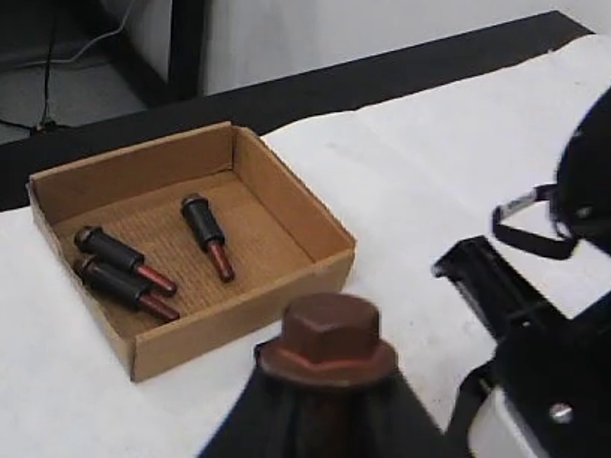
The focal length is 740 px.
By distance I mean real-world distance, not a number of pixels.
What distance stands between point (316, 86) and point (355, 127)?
0.064 m

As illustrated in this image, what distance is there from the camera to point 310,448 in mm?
104

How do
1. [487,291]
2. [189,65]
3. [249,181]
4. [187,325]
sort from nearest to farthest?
1. [487,291]
2. [187,325]
3. [249,181]
4. [189,65]

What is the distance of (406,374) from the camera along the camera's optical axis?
45.0 cm

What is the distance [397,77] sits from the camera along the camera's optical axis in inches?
27.36

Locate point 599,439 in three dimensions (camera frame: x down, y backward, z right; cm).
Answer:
(5.5, -19.4, 7.6)

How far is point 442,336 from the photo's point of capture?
47.7cm

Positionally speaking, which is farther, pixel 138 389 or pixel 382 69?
pixel 382 69

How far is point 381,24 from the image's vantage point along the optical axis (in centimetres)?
107.6

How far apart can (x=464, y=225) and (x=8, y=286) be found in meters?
0.324

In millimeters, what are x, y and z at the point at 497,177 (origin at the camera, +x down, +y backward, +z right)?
(-43, -615, 160)

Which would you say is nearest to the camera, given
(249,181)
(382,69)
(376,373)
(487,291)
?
(376,373)

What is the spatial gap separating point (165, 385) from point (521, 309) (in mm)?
224

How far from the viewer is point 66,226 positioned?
49.8 centimetres

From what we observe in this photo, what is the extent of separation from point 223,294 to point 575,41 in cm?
51.7

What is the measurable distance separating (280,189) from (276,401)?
42.6 centimetres

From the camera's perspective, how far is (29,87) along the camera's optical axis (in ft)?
5.635

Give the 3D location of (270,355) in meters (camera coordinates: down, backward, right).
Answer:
(0.018, -0.106, -0.005)

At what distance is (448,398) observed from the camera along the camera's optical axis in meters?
0.441

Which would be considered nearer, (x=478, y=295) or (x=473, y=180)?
(x=478, y=295)

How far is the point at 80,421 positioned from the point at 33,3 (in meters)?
1.854

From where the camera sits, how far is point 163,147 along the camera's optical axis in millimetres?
524

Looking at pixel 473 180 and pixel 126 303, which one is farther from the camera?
pixel 473 180
